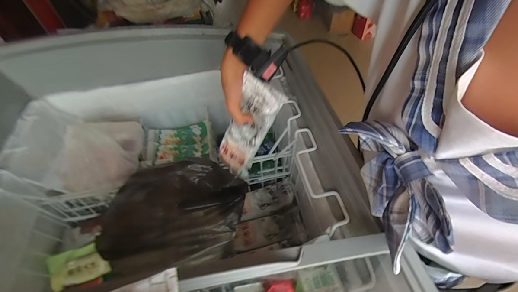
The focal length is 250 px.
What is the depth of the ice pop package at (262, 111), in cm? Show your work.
Edge pixels: (267, 82), (225, 163)
Real size ~ 15.8 cm
Apparent size = sqrt((267 - 225)**2 + (163 - 82)**2) = 91 px
Depth = focal length * real size / apparent size = 250 * 15.8 / 91 = 43.4 cm
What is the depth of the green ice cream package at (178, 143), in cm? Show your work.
Edge pixels: (142, 155), (215, 147)
Real size ~ 18.7 cm
Apparent size = sqrt((215 - 142)**2 + (155 - 147)**2) = 73 px
Depth = focal length * real size / apparent size = 250 * 18.7 / 73 = 64.0 cm
